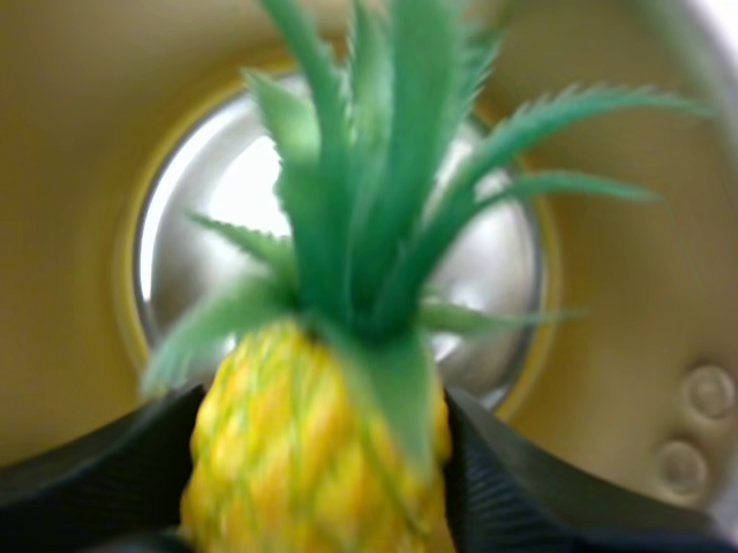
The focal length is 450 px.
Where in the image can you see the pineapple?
(302, 455)

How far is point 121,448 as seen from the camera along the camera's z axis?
0.080 metres

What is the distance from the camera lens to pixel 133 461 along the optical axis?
83 mm

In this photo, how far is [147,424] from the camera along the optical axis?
0.089 meters

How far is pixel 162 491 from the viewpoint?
0.301ft

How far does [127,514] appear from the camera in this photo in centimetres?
8.1
